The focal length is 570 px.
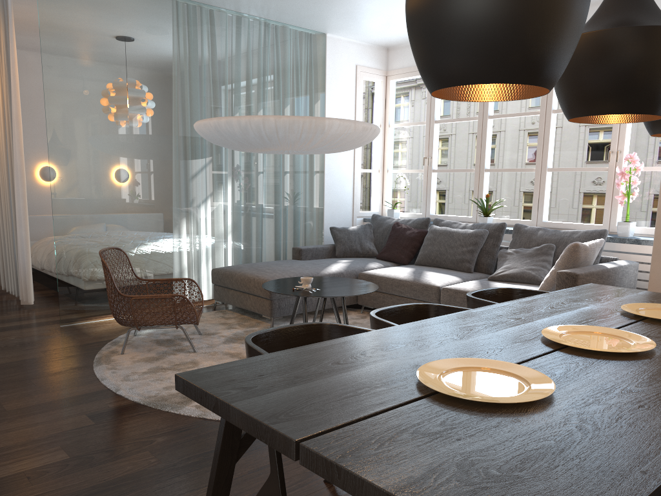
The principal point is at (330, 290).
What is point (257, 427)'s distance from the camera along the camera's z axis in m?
1.27

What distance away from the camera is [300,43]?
19.4 ft

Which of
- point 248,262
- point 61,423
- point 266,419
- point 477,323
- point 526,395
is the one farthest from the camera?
point 248,262

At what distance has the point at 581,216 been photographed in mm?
57495

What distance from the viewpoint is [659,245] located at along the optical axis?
3880mm

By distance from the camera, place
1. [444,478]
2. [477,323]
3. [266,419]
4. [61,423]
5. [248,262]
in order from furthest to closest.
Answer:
1. [248,262]
2. [61,423]
3. [477,323]
4. [266,419]
5. [444,478]

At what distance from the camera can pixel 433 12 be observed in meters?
1.22

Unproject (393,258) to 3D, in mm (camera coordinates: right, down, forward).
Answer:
(633, -324, 5737)

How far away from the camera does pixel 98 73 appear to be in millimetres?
4652

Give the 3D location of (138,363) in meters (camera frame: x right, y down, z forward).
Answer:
(-1.27, 0.48, 3.77)

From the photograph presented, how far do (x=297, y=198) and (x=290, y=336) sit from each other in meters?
4.21

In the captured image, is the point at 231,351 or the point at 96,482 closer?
the point at 96,482

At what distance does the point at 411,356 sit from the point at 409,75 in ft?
18.0

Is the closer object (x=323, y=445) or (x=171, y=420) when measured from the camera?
(x=323, y=445)

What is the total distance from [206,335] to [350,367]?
10.1 ft

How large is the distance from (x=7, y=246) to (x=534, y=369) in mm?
5622

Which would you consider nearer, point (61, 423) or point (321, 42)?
point (61, 423)

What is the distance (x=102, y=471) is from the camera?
7.82 ft

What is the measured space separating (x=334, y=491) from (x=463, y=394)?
105 cm

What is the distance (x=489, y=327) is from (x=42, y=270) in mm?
5437

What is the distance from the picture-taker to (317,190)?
20.8 ft

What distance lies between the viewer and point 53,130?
450cm

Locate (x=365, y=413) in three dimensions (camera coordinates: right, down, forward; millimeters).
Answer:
(79, 281, 1306)
